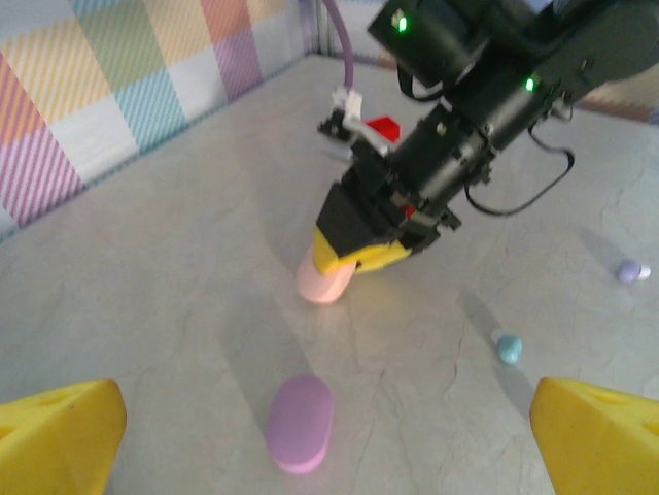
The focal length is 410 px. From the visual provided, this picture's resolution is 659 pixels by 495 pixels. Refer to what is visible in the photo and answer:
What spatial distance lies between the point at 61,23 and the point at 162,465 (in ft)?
1.507

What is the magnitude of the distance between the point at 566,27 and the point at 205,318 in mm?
321

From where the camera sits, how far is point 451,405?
0.282 m

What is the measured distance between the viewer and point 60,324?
0.357 metres

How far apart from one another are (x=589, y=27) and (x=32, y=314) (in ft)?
1.523

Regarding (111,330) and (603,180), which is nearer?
(111,330)

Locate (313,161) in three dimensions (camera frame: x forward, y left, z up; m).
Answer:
(0.505, 0.013, 0.109)

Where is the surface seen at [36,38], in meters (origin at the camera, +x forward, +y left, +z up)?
(0.422, 0.303, 0.221)

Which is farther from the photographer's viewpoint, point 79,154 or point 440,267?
point 79,154

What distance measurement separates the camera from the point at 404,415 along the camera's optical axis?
0.280m

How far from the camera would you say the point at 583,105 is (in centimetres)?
60.6

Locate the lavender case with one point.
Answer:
[301, 422]

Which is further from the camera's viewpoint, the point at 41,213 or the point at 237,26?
the point at 237,26

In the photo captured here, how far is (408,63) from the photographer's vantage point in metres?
0.250

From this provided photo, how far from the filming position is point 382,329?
329 mm

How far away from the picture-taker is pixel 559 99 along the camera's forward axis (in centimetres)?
22.8

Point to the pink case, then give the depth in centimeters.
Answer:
(322, 279), 33.0 centimeters

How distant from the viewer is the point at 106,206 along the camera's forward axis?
471mm

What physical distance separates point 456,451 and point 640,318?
19.2 cm
